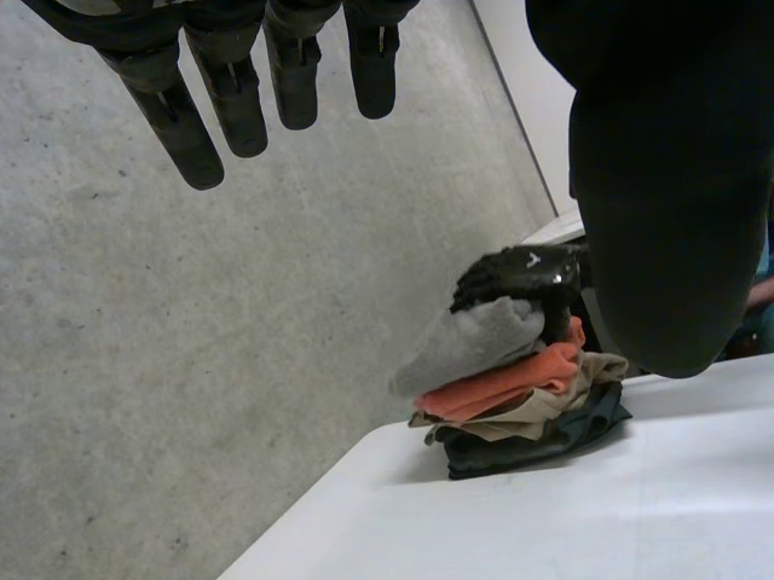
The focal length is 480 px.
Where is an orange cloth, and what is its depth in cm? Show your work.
Position in the image: (463, 399)
Edge pixels: (445, 419), (579, 348)
Apparent size = √((579 − 445)² + (419 − 348)²) = 152 px
Physical size ≈ 18.2 cm
Depth = focal length × physical size ÷ apparent size = 480 × 18.2 ÷ 152 = 57.5 cm
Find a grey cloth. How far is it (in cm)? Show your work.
Position in the image: (466, 343)
Edge pixels: (452, 314), (474, 373)
Apparent size = √((474 − 452)² + (373 − 314)²) = 63 px
Physical size ≈ 7.4 cm
Depth = focal length × physical size ÷ apparent size = 480 × 7.4 ÷ 63 = 56.4 cm
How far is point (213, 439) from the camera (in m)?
0.716
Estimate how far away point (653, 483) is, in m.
0.464
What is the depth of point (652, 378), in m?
0.673
